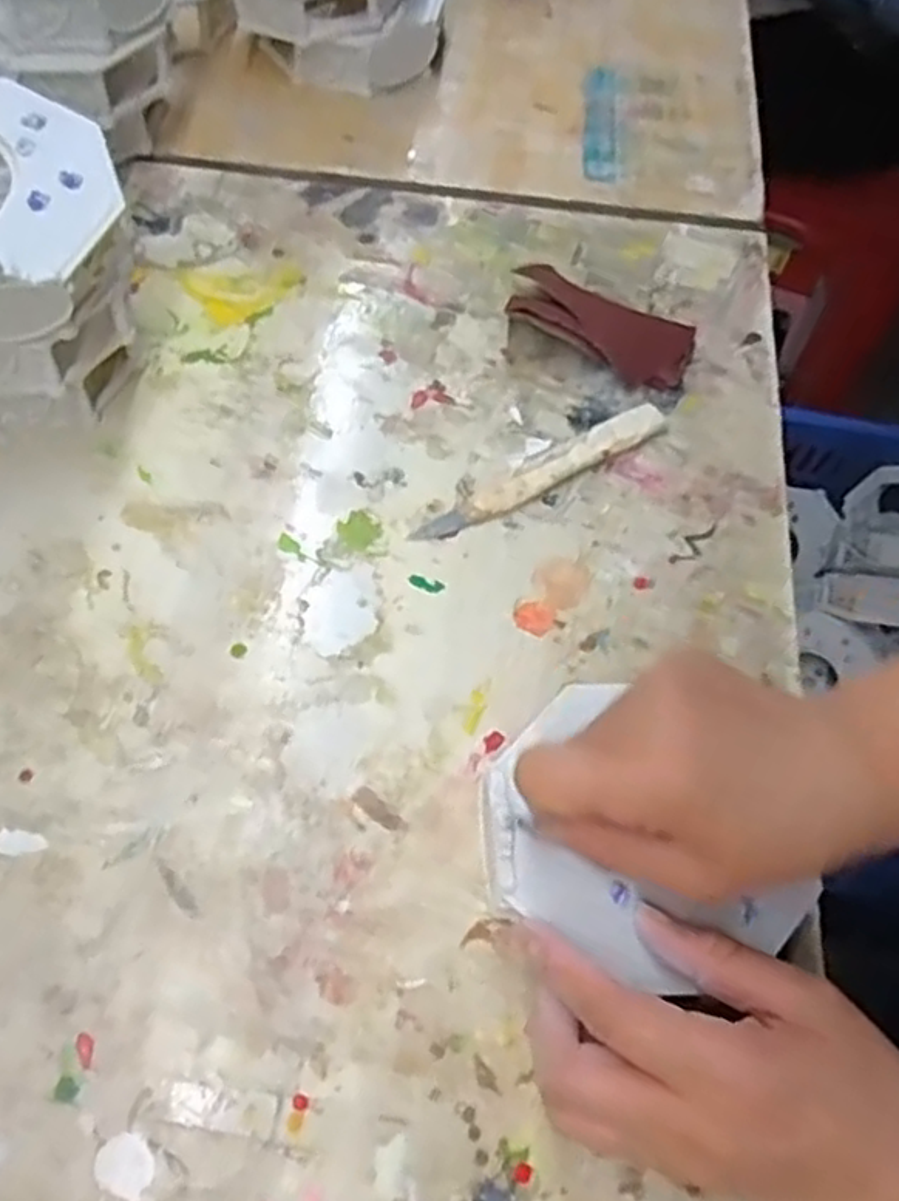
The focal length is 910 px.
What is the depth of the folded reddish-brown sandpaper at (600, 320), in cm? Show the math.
Opposite edges: (513, 294), (687, 368)
Physical size ~ 10.1 cm
Size in the image = sqrt((687 - 513)**2 + (368 - 294)**2) = 189 px
Distance = focal length * physical size / size in the image = 910 * 10.1 / 189 = 48.6 cm
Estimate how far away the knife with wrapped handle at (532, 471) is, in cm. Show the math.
Opposite edges: (418, 540), (662, 412)
Physical size ~ 13.8 cm
Size in the image = sqrt((662 - 418)**2 + (540 - 412)**2) = 276 px
Distance = focal length * physical size / size in the image = 910 * 13.8 / 276 = 45.5 cm
